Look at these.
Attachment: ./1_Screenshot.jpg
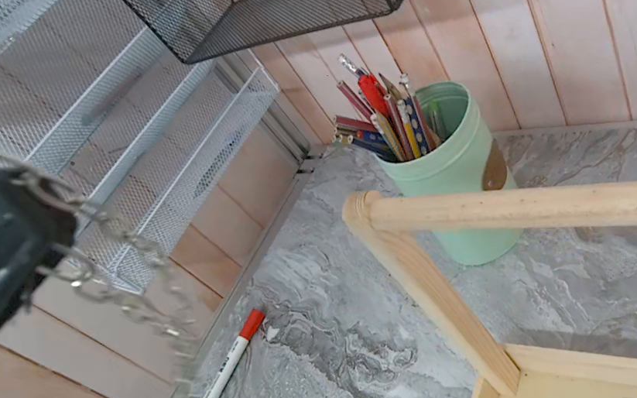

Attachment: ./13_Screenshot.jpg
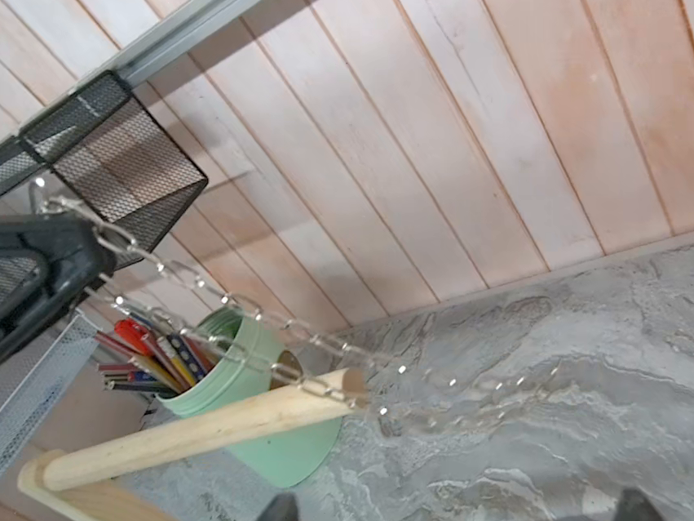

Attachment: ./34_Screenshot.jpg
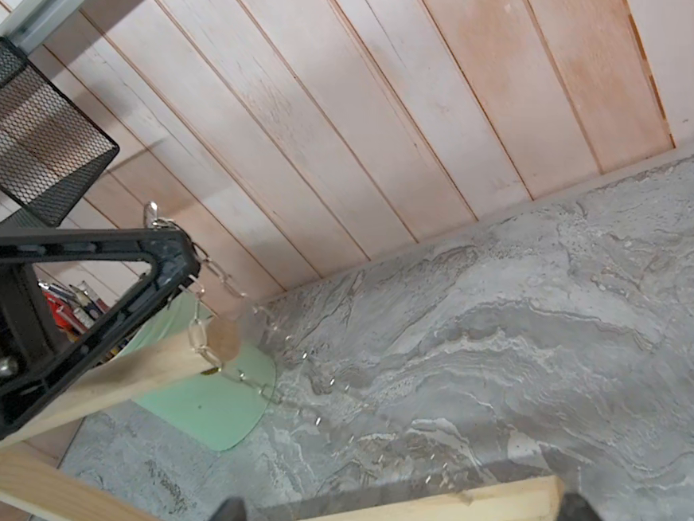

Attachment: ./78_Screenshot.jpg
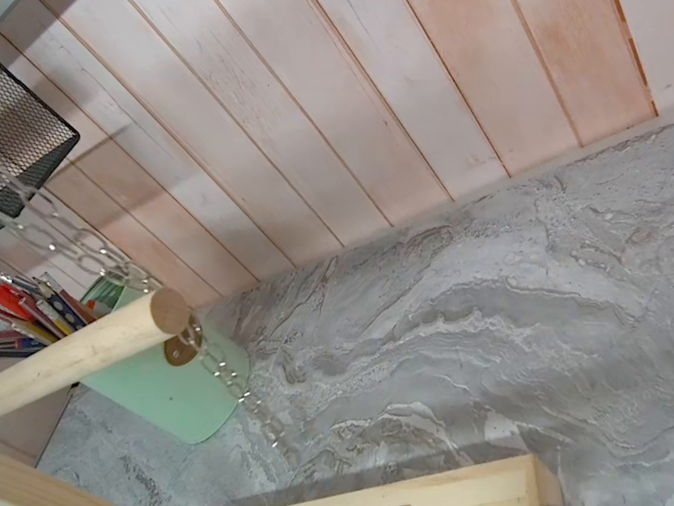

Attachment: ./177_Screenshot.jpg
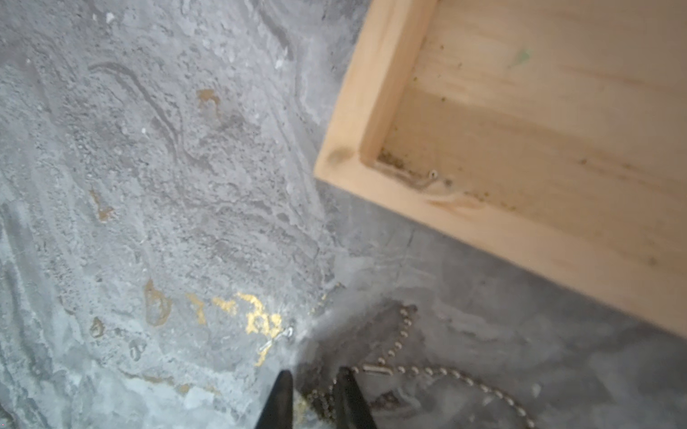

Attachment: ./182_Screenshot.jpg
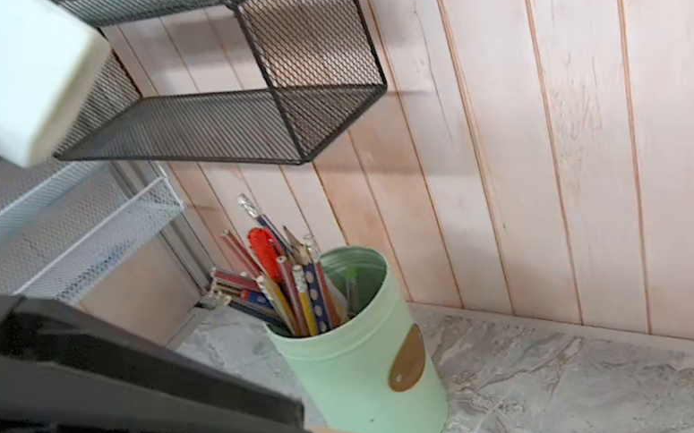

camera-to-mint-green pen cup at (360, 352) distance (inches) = 17.9
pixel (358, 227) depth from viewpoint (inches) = 27.7
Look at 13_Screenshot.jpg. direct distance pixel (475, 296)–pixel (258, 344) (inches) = 9.3
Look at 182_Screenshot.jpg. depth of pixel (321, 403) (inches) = 19.3
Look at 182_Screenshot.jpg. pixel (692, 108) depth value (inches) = 15.7
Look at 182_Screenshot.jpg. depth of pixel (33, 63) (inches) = 5.6
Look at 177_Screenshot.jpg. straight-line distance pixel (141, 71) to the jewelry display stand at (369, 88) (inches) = 3.9
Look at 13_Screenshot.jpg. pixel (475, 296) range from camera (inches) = 24.3
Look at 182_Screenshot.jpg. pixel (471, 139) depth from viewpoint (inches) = 21.2
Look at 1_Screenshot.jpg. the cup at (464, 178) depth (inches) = 18.4
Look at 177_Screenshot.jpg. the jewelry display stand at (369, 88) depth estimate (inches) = 2.2
